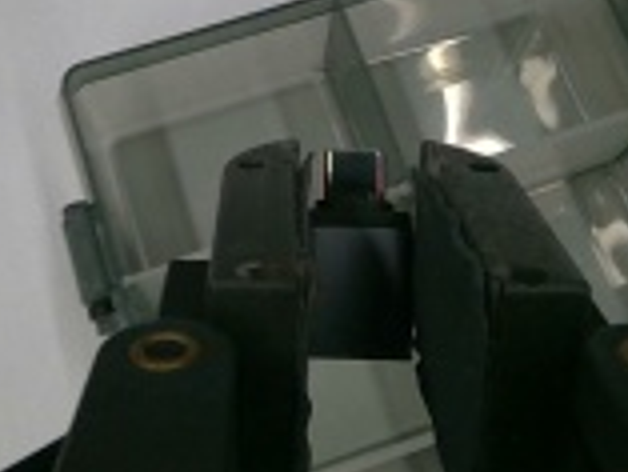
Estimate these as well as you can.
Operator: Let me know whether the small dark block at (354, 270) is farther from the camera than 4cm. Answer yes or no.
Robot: Yes
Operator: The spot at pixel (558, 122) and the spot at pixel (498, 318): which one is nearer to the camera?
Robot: The spot at pixel (498, 318)
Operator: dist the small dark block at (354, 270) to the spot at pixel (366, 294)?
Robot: ~0.3cm
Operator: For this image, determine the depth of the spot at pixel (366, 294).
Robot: ~9.1cm
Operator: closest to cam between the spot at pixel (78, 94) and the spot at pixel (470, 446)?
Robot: The spot at pixel (470, 446)
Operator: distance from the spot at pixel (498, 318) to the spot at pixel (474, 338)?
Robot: ~0.5cm
